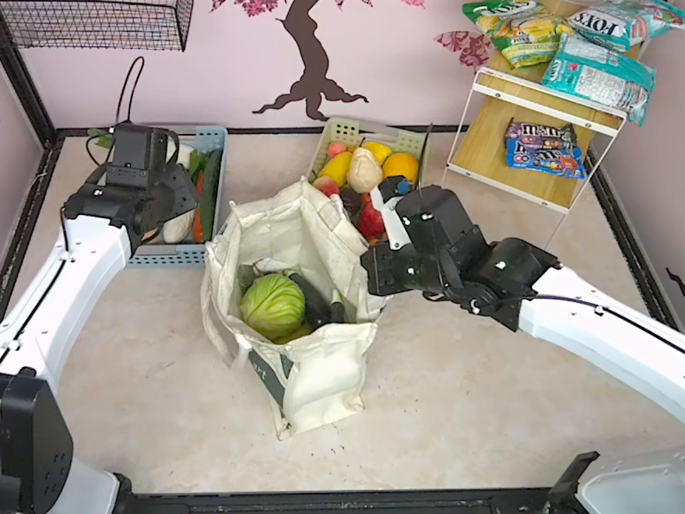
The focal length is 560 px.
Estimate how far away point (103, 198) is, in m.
0.594
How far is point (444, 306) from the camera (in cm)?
97.3
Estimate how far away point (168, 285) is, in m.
0.993
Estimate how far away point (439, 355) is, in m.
0.918
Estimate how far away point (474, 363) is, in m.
0.910
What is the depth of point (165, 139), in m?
0.675
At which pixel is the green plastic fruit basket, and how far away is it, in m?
(395, 137), 1.128 m
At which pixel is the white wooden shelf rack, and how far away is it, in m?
(518, 132), 0.983 m
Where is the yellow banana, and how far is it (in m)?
(336, 169), 1.096 m
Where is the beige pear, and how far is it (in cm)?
(364, 171), 104.9 cm
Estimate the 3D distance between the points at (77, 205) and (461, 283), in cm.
40.3
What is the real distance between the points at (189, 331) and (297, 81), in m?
0.553
